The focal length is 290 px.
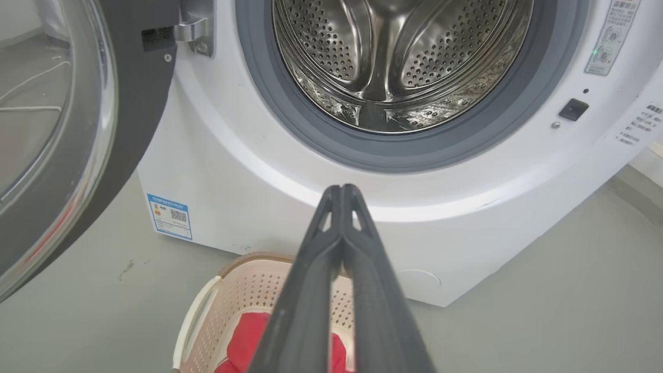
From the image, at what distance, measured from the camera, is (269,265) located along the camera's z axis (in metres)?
0.469

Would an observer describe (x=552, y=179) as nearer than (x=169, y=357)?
Yes

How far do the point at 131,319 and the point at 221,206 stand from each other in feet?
0.735

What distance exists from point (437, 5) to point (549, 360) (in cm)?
80.6

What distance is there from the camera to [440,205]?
1.381ft

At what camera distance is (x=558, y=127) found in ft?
1.034

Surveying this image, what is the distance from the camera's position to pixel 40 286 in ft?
1.516

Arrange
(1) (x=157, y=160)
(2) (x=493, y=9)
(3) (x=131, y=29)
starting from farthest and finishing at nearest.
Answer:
(2) (x=493, y=9) → (1) (x=157, y=160) → (3) (x=131, y=29)

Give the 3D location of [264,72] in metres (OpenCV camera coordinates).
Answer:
(-0.078, -0.131, 0.334)

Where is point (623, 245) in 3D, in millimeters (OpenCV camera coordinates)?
(1057, 217, 962)

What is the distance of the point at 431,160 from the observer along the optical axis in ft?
1.228

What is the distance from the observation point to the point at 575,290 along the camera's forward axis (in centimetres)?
76.0

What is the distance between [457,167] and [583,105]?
5.96 inches

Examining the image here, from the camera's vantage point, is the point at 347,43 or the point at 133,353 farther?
the point at 347,43

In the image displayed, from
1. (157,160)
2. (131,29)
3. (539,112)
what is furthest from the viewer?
(157,160)

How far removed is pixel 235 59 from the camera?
1.080ft

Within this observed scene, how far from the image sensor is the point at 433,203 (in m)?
0.423

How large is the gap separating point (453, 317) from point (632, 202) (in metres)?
1.286

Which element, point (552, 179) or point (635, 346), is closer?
point (552, 179)

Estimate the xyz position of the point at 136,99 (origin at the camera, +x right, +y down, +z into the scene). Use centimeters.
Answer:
(-18.0, -8.1, 27.2)

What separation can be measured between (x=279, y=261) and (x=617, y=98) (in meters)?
0.474

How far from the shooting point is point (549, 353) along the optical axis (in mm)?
614

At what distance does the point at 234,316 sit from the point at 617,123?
59.4 centimetres
